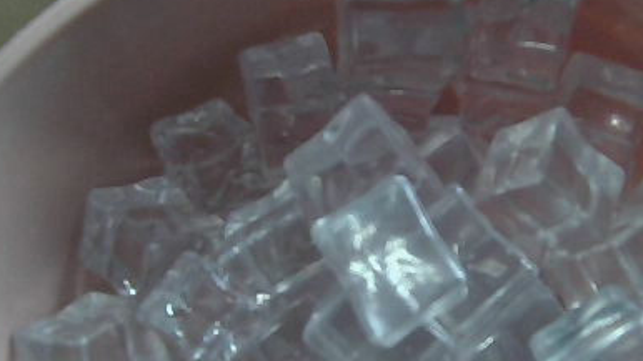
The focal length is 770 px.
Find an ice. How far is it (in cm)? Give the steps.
Location: (388, 258)
Edge pixels: (352, 201), (423, 317)
Apparent size = sqrt((423 - 352)^2 + (317 - 201)^2) = 136 px
Actual size ≈ 2.8 cm
Depth = focal length * actual size / apparent size = 770 * 2.8 / 136 = 15.9 cm
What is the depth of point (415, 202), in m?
0.16
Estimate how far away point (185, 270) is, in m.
0.17
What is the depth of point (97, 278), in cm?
17.7
